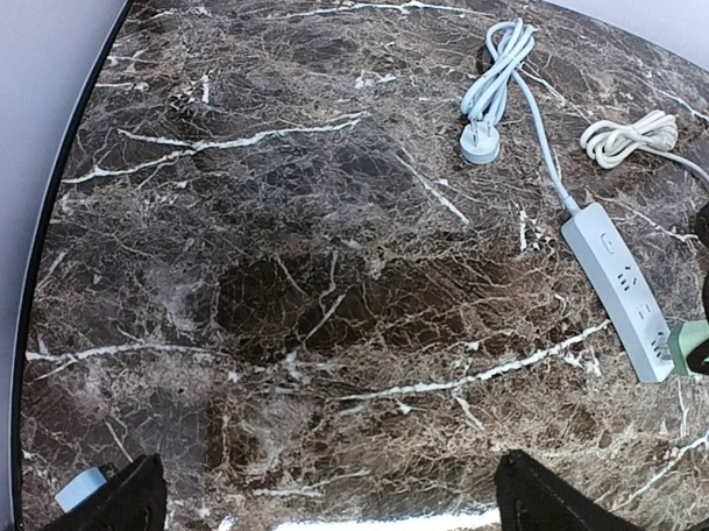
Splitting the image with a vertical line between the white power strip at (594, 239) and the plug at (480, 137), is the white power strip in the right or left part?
Right
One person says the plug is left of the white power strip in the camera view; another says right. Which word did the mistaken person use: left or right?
Right
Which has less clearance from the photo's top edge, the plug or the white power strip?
The plug
